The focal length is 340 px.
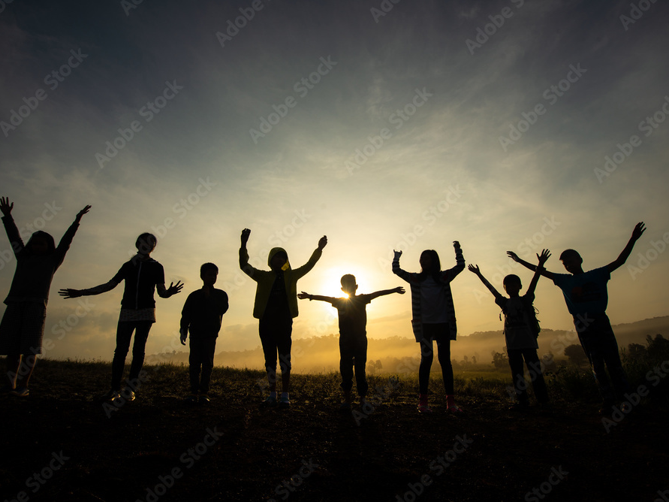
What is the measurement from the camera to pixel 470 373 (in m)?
14.1

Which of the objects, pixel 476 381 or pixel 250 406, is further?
pixel 476 381

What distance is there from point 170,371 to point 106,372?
164cm

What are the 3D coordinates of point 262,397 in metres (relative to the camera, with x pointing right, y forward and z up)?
(-1.38, 6.58, -2.80)

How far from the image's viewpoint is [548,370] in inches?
294

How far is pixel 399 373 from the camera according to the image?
1190 centimetres

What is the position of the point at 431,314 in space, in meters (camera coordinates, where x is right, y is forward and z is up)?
(1.61, 5.73, -1.06)

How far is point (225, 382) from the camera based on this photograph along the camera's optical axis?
8385mm

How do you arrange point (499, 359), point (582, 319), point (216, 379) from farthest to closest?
point (499, 359) → point (216, 379) → point (582, 319)

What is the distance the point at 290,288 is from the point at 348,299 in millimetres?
1025

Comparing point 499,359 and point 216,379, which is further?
point 499,359

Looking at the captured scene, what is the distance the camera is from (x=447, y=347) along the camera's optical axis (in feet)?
18.3

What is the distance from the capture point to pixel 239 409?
5302 mm

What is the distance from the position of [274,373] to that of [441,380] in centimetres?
596

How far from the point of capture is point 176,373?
30.8 feet

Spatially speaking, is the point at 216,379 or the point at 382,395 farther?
the point at 216,379

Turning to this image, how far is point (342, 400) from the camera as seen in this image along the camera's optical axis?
6.55 metres

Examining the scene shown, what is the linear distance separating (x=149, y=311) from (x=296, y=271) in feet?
8.04

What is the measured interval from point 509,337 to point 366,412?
3.02 metres

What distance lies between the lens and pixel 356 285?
244 inches

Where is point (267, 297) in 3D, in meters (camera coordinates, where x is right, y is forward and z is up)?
(-1.14, 5.86, -0.79)

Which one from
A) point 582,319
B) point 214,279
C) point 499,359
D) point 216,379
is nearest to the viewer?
point 582,319

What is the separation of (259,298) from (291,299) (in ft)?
1.83
